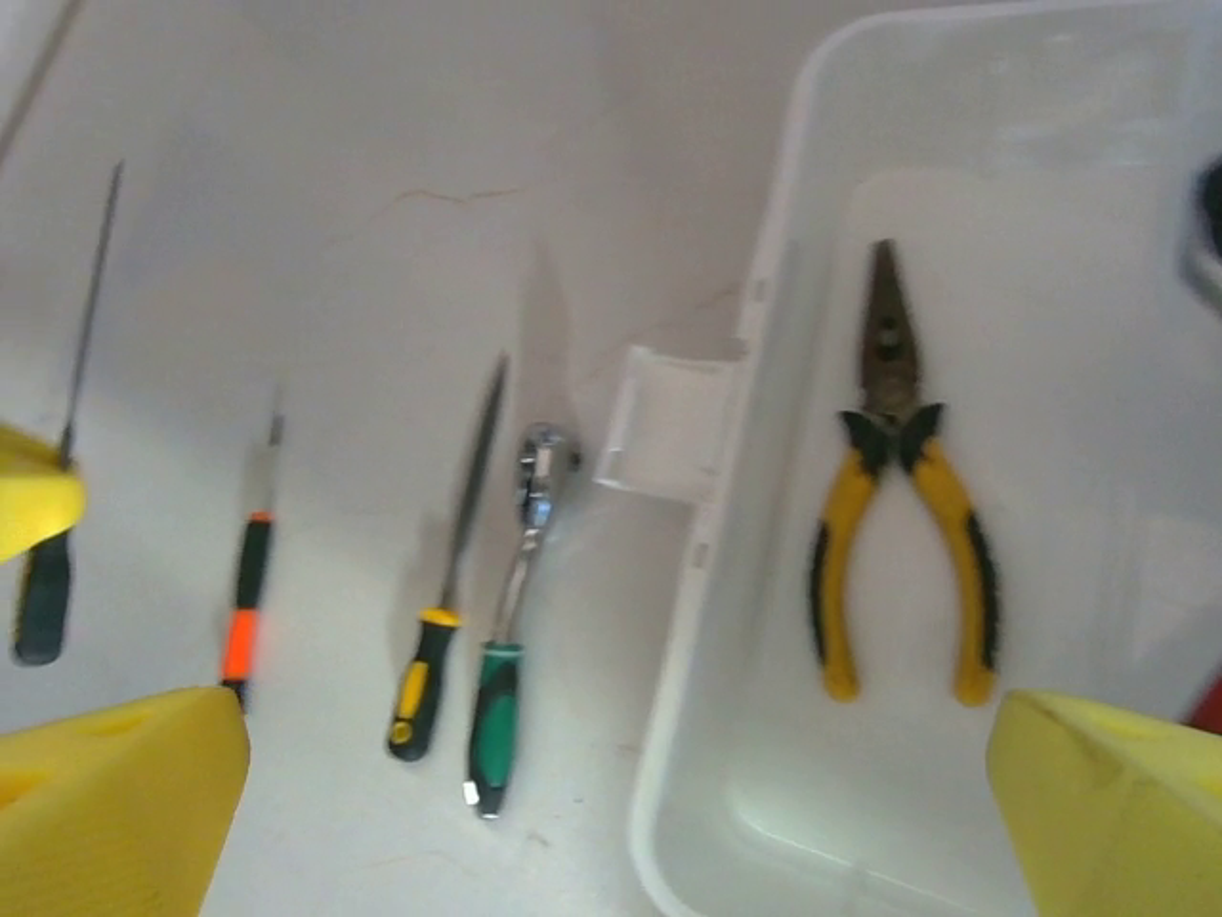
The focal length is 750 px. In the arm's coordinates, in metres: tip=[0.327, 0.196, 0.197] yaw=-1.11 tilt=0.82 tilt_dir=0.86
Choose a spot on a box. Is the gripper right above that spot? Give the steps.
Box: at (779, 230)
Where the gripper would land: (816, 692)
Offset right in the image ≈ 0.007 m (measured in the arm's xy plane; from this camera angle, the point appears left of the landing spot)
Offset up in the image ≈ 0.133 m
Image right, in the arm's axes = (cos(yaw), sin(yaw)) = (cos(-1.11), sin(-1.11)) = (0.445, -0.896)
Image up, in the arm's axes = (-sin(yaw), cos(yaw)) = (0.896, 0.445)
Move = offset right * image right + offset up * image up = 0.007 * (0.445, -0.896) + 0.133 * (0.896, 0.445) = (0.122, 0.053) m
Target = tip + move = (0.327, 0.196) + (0.122, 0.053) = (0.449, 0.249) m
Distance to move = sqrt(0.122^2 + 0.053^2) = 0.133 m
Lined up (within 0.02 m)? 0.133 >= 0.02, so no
